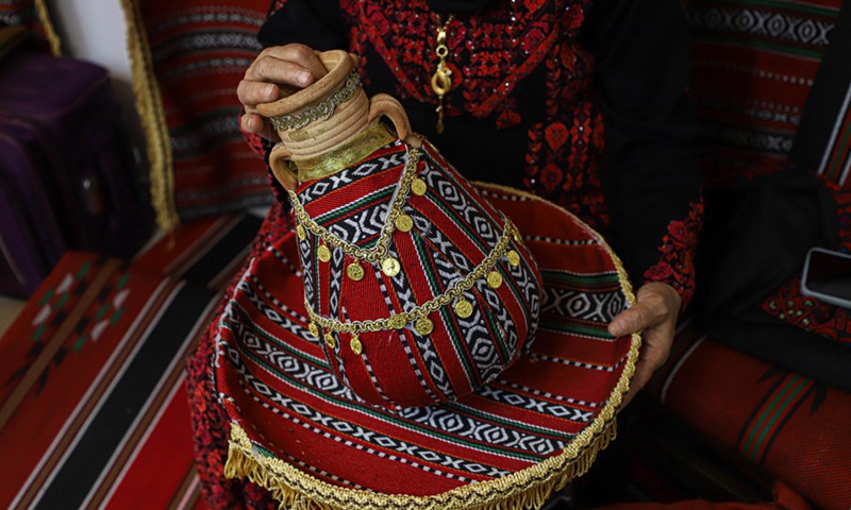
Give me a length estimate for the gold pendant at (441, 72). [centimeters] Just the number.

12.6

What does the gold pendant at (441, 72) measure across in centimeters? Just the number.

1.8

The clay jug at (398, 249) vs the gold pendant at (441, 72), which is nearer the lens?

clay jug

